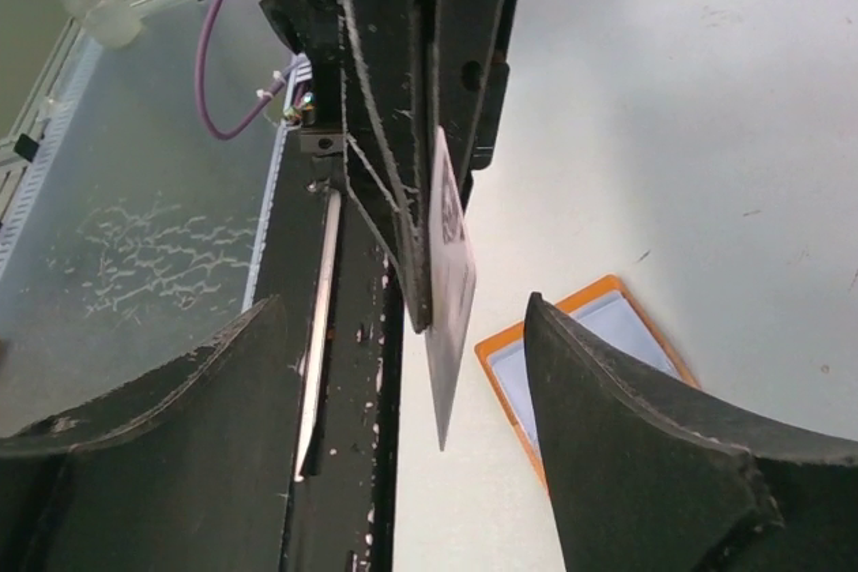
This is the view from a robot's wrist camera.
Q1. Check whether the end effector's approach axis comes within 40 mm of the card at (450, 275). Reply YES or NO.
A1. YES

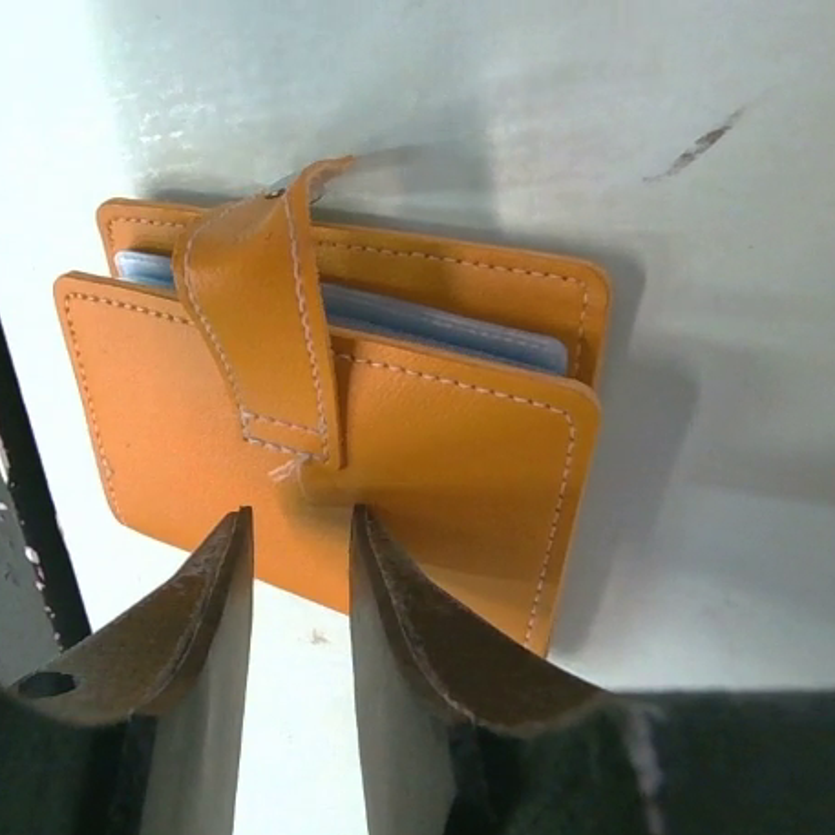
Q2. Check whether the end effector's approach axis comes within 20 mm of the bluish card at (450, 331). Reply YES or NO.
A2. NO

